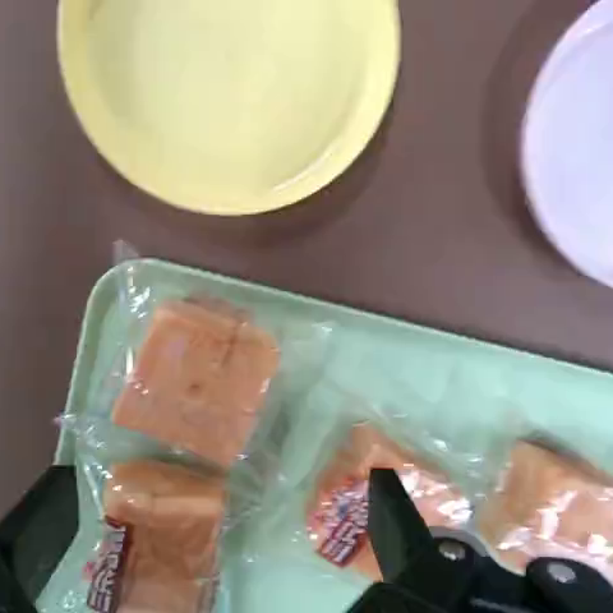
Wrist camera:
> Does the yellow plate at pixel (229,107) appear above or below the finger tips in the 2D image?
above
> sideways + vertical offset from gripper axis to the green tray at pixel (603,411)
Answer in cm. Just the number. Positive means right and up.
[23.9, -3.6]
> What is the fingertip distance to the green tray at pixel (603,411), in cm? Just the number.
29.7
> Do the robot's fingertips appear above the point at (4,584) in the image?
yes
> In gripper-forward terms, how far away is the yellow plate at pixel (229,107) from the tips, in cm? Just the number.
15.0
